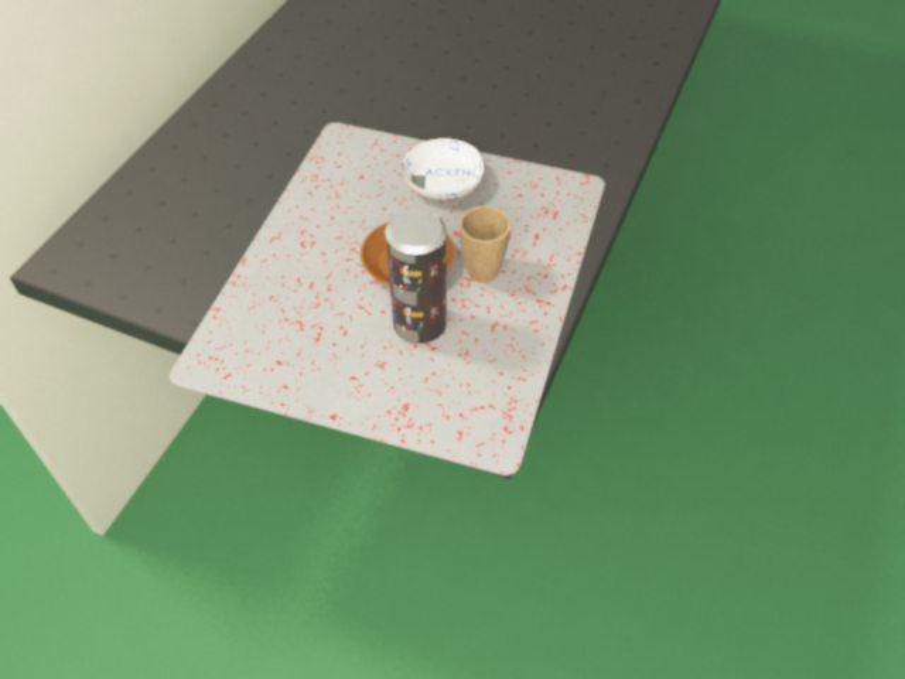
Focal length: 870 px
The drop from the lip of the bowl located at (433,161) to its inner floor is 2 centimeters.
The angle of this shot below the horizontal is 52 deg.
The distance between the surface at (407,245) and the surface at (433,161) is 29 centimeters.
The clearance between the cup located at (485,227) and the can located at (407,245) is 4 centimeters.
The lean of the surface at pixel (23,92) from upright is 0 deg.
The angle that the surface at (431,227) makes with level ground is 1 deg.
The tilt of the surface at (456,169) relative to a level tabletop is 0 deg.
